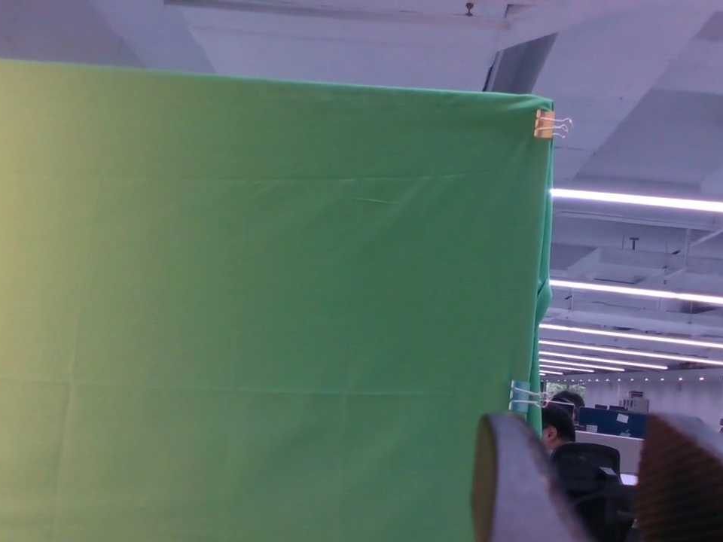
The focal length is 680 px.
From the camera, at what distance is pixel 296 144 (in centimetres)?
73.8

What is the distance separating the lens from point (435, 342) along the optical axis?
72.3cm

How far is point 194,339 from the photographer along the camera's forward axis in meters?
0.72

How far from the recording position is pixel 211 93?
740 millimetres

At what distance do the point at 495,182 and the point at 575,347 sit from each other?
22.040ft

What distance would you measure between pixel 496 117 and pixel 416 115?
8.4 cm

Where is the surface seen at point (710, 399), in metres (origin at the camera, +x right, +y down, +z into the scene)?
(3.412, 1.260, 6.807)

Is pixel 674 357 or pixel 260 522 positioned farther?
pixel 674 357

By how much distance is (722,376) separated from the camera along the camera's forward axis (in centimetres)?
670.8

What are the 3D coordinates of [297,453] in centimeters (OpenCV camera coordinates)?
(-6.7, 19.2, 71.2)

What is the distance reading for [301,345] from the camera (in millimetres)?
722

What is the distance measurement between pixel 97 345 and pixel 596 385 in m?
7.03

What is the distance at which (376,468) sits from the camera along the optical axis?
71.3 cm

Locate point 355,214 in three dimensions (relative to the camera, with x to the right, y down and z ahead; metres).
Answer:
(-0.007, -0.060, 0.731)

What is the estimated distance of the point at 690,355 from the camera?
22.919 feet

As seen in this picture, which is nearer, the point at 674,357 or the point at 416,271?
the point at 416,271

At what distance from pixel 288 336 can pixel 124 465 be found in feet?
0.71

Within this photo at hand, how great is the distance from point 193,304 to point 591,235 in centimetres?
668.3

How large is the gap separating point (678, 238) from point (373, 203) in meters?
6.98

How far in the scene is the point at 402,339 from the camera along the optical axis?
0.72 m

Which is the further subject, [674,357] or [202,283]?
[674,357]
